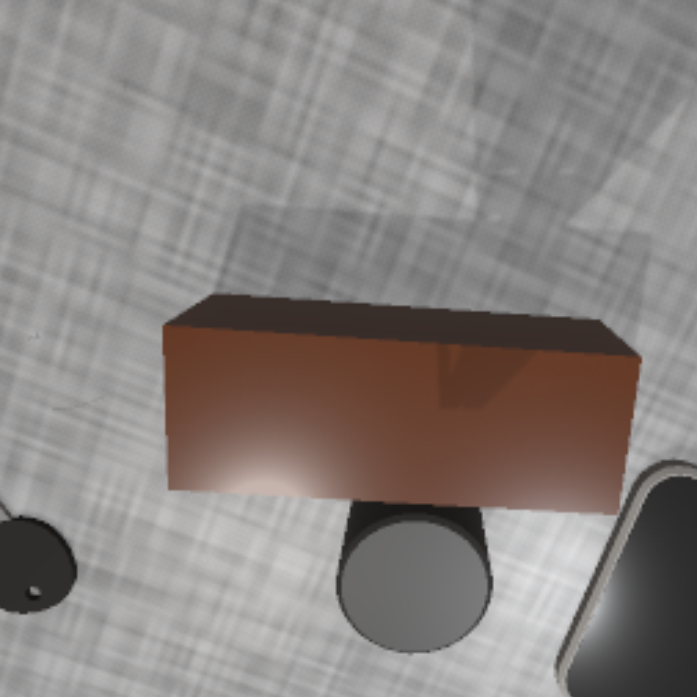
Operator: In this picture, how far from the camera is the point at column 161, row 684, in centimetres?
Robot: 23.0 cm
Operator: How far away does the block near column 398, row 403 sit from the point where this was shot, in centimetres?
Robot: 16.4 cm
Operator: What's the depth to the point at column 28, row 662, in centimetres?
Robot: 23.1 cm
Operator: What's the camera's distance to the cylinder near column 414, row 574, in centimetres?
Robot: 17.5 cm
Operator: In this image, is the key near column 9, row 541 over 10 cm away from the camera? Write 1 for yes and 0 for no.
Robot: 1
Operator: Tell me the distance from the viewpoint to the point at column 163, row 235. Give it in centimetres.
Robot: 20.4 cm
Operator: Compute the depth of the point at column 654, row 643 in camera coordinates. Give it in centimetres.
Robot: 20.6 cm
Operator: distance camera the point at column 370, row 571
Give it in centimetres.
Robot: 17.5 cm
